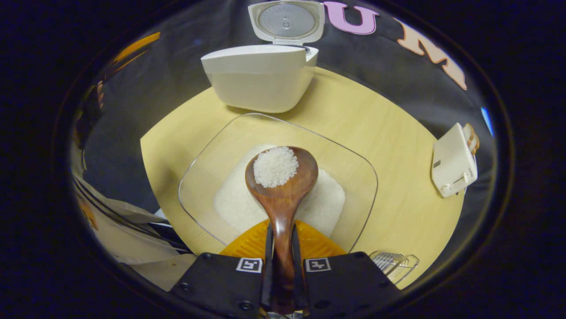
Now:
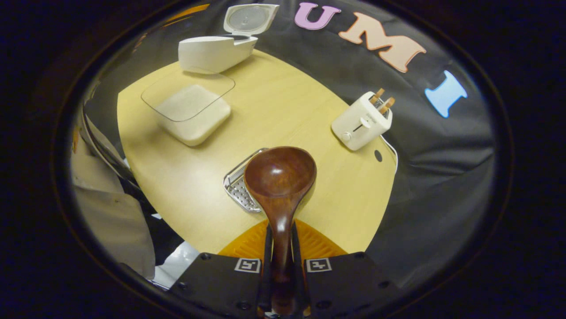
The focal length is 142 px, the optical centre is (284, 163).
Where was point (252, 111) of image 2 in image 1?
[365, 177]
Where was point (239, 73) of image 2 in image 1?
[314, 106]
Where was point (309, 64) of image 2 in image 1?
[374, 81]
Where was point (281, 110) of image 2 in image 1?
[392, 166]
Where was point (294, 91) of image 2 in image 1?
[389, 128]
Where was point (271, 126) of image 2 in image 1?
[389, 197]
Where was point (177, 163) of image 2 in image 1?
hidden
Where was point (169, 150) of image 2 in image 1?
hidden
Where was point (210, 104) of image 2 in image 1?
hidden
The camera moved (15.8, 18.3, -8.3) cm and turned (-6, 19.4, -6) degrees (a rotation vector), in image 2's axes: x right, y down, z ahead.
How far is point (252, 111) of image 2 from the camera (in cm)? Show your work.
In image 1: (365, 177)
Lens distortion: too large to triangulate
Depth: about 37.5 cm
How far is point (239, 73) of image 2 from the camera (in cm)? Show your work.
In image 1: (314, 106)
Lens distortion: too large to triangulate
Depth: about 42.8 cm
